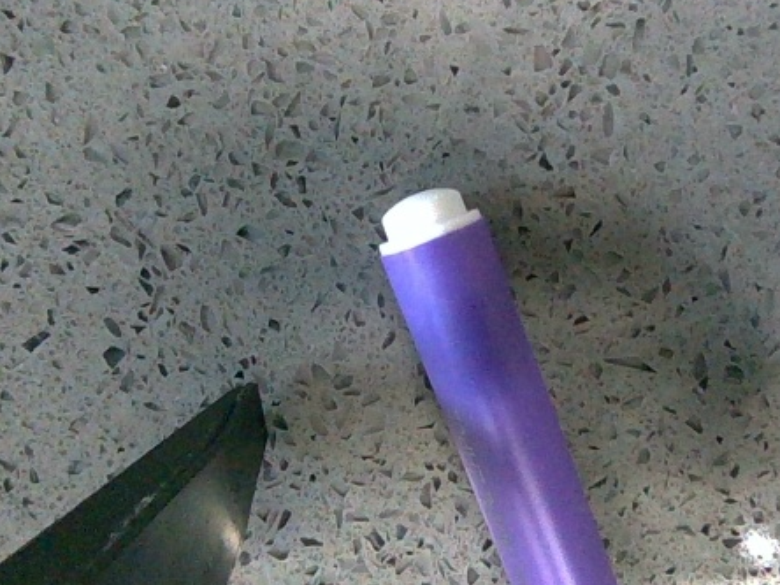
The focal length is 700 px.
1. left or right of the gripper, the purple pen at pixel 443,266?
Left
